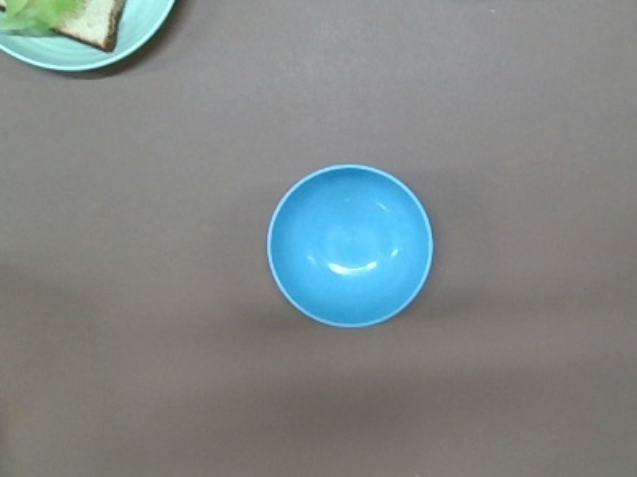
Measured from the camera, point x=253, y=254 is 22.7 in away.
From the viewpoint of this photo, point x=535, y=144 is 21.4 in away.
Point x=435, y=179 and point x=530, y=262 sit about 4.5 in from each other.
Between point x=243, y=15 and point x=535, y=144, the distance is 10.7 in.
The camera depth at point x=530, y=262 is 21.9 in.
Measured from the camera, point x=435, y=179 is 21.8 in away.
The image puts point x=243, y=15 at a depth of 21.7 in.
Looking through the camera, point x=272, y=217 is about 20.2 in away.
